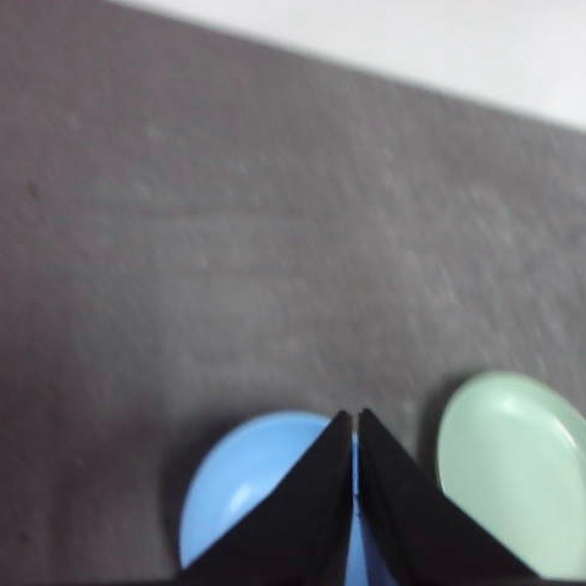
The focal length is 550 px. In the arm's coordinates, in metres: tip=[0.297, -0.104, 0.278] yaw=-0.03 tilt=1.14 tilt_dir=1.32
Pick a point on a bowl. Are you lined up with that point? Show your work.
Bowl: at (243, 487)
Going straight down, the gripper lands: below the picture
Error right in the picture ≈ 0.034 m
Error up in the picture ≈ 0.084 m
Picture right, in the arm's axes = (cos(yaw), sin(yaw)) = (cos(-0.03), sin(-0.03)) = (1.000, -0.030)
Picture up, in the arm's axes = (-sin(yaw), cos(yaw)) = (0.030, 1.000)
Move = error right × picture right + error up × picture up = 0.034 × (1.000, -0.030) + 0.084 × (0.030, 1.000) = (0.037, 0.083) m
Goal = tip + move = (0.297, -0.104) + (0.037, 0.083) = (0.334, -0.021) m
Distance to move = √(0.037² + 0.083²) = 0.091 m
Lined up (within 0.02 m)? 0.091 ≥ 0.02, so no
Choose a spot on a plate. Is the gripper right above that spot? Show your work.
Plate: at (532, 475)
Going straight down, the gripper lands: below the picture
Error right in the picture ≈ 0.288 m
Error up in the picture ≈ 0.144 m
Picture right, in the arm's axes = (cos(yaw), sin(yaw)) = (cos(-0.03), sin(-0.03)) = (1.000, -0.030)
Picture up, in the arm's axes = (-sin(yaw), cos(yaw)) = (0.030, 1.000)
Move = error right × picture right + error up × picture up = 0.288 × (1.000, -0.030) + 0.144 × (0.030, 1.000) = (0.292, 0.135) m
Goal = tip + move = (0.297, -0.104) + (0.292, 0.135) = (0.589, 0.031) m
Distance to move = √(0.292² + 0.135²) = 0.322 m
Lined up (within 0.02 m)? 0.322 ≥ 0.02, so no
